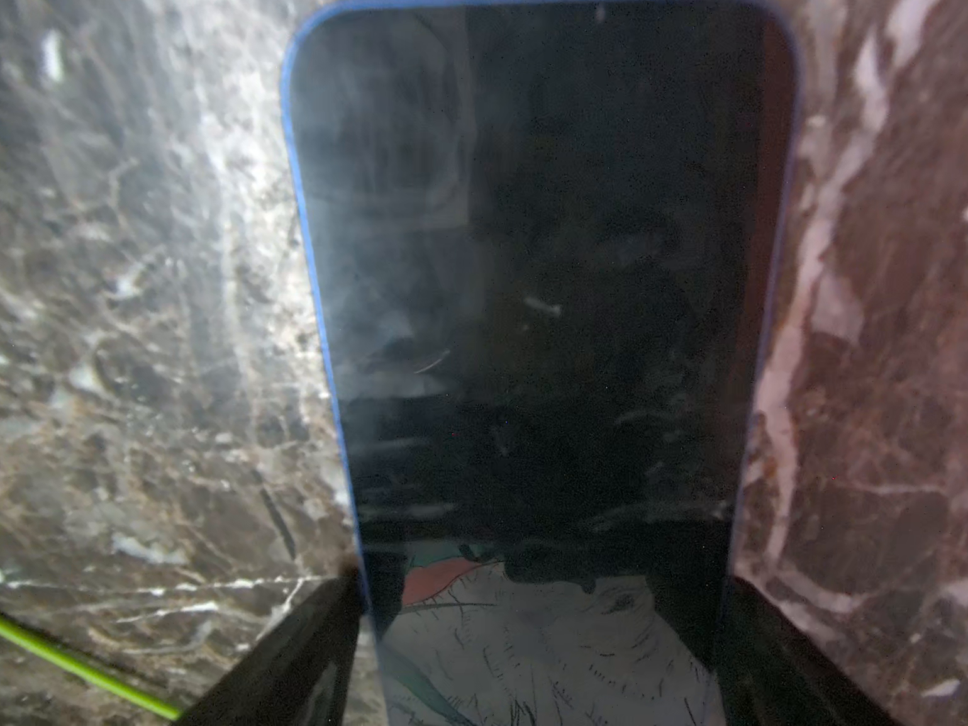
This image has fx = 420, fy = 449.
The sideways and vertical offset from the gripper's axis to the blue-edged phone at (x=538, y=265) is 0.1 centimeters to the right and 6.9 centimeters up.
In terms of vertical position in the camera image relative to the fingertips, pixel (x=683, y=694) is further down.
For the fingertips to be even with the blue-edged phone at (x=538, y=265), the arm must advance 0.7 centimeters.
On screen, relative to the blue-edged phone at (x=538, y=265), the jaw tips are lower.
